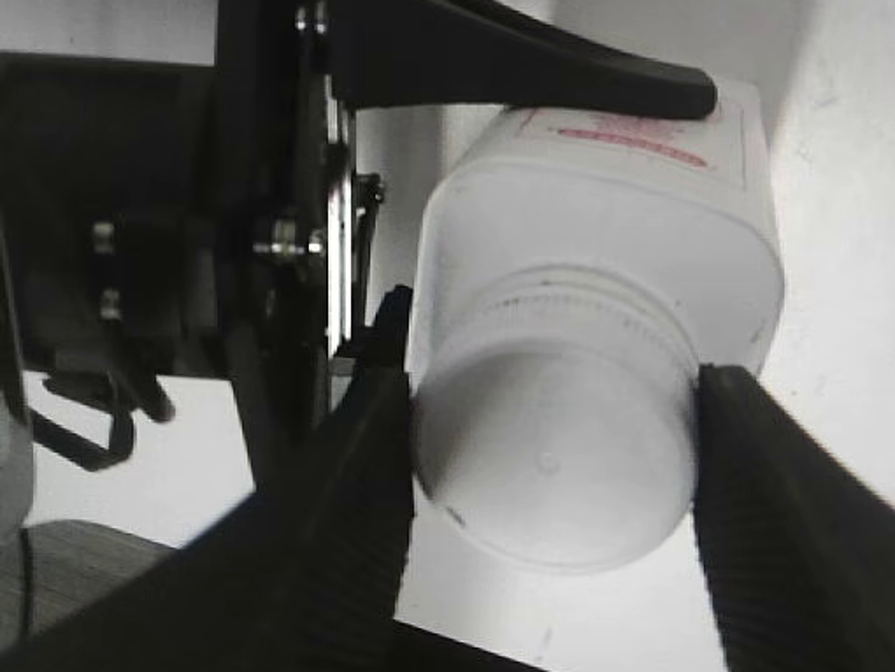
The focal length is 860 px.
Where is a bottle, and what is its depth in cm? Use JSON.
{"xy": [599, 257], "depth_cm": 13.2}
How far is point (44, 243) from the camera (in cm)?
15.1
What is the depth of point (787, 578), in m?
0.080
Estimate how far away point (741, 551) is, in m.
0.097
